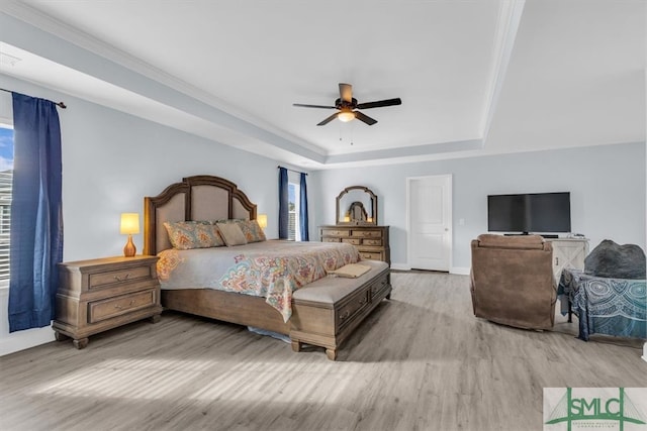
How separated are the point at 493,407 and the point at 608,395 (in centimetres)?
86

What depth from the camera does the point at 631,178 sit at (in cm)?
509

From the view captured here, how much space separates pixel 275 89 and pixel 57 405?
3.44 metres

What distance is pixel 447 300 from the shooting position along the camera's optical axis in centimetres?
438

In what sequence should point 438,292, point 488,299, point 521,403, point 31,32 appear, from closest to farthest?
point 521,403 < point 31,32 < point 488,299 < point 438,292

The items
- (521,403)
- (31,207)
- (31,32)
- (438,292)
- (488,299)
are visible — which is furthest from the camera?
(438,292)

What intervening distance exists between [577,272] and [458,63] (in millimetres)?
2544

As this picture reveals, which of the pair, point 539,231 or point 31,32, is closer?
point 31,32

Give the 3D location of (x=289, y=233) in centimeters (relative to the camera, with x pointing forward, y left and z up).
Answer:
(707, 79, -43)

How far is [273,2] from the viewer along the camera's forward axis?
7.16 ft

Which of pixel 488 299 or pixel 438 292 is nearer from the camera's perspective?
pixel 488 299

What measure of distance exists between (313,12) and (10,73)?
109 inches

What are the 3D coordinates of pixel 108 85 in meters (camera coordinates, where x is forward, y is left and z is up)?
(2.89, 2.06, 1.25)

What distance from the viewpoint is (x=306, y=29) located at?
2.48 meters

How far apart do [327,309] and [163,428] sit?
138cm

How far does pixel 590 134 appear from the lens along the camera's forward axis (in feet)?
15.3

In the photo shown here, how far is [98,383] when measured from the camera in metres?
2.25

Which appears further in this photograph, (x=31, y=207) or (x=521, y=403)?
(x=31, y=207)

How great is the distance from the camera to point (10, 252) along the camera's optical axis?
272 cm

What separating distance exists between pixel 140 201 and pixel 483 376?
4151 millimetres

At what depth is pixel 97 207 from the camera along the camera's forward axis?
3.40 m

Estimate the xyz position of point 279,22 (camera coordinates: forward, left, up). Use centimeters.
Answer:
(240, 35, 154)

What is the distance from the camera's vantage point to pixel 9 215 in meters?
2.78
